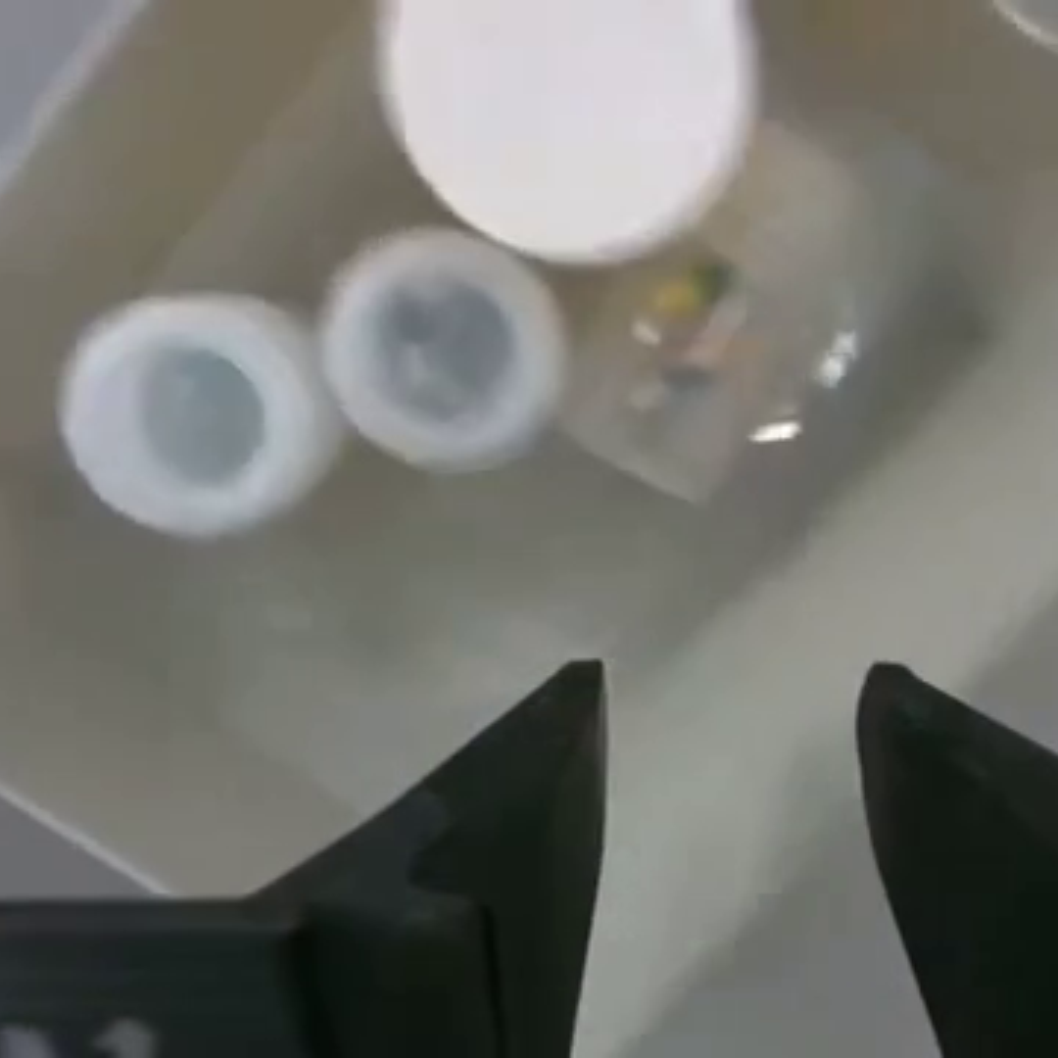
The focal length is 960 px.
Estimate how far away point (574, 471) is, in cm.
20.3
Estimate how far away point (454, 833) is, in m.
0.07
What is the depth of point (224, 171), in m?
0.18
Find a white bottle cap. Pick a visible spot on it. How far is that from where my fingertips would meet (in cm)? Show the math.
Where the fingertips would meet: at (737, 704), depth ≈ 11.0 cm
White bottle cap: at (201, 421), depth ≈ 13.3 cm
Ahead = object depth - fingertip depth = 13.3 - 11.0 = 2.3 cm
Right of the fingertips ≈ -7.3 cm
Down from the fingertips ≈ -3.5 cm
Total distance = √(ahead² + right² + down²) = √(2.3² + (-7.3)² + (-3.5)²) = 8.4 cm
